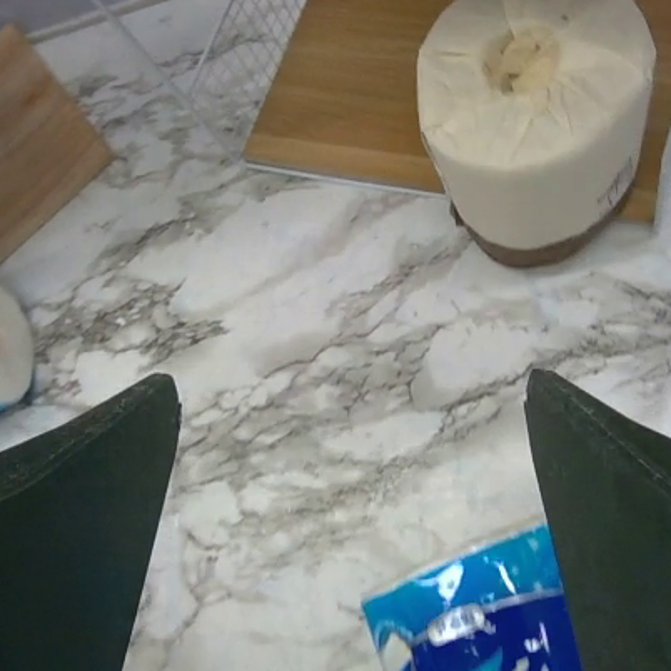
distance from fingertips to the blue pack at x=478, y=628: 15.6 centimetres.
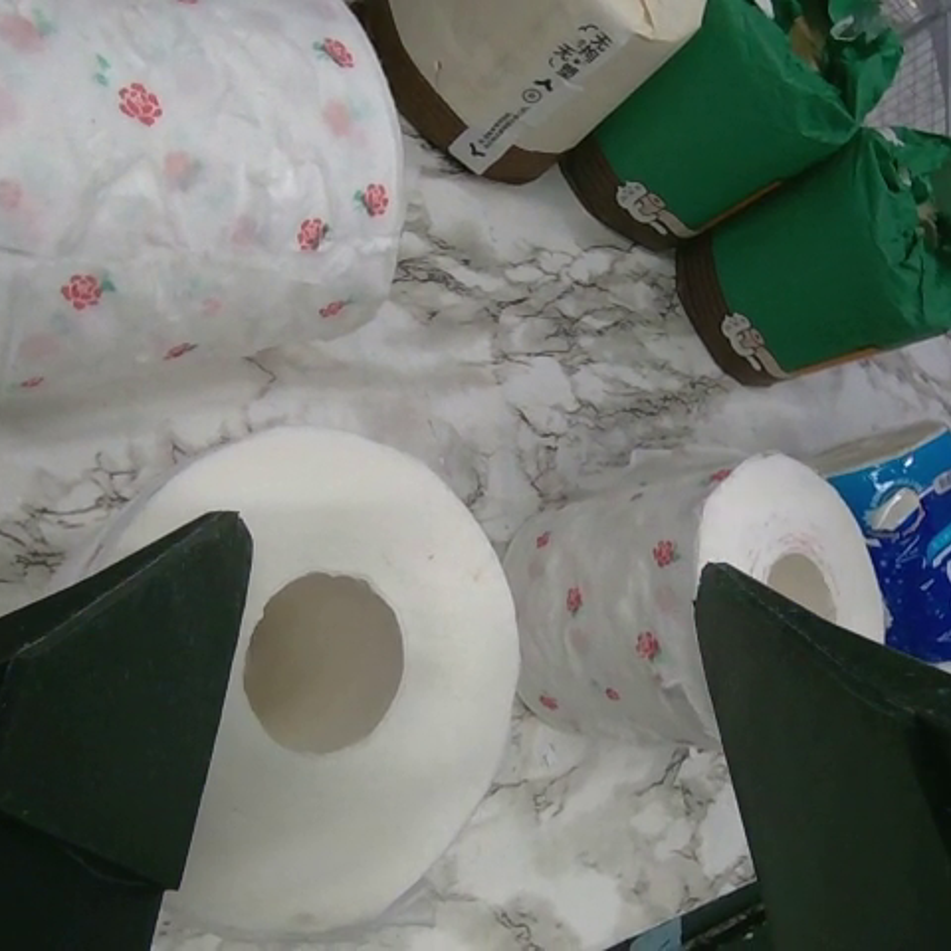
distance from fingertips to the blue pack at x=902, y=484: 30.9 centimetres.
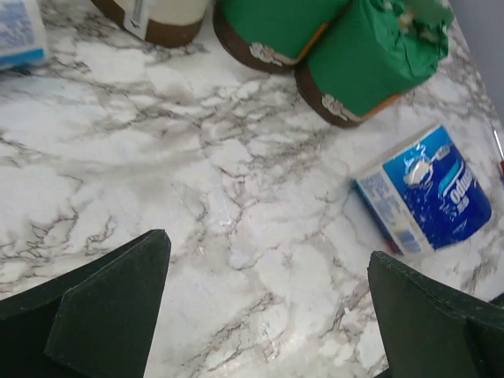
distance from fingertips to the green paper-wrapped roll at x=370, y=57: 27.0 centimetres.
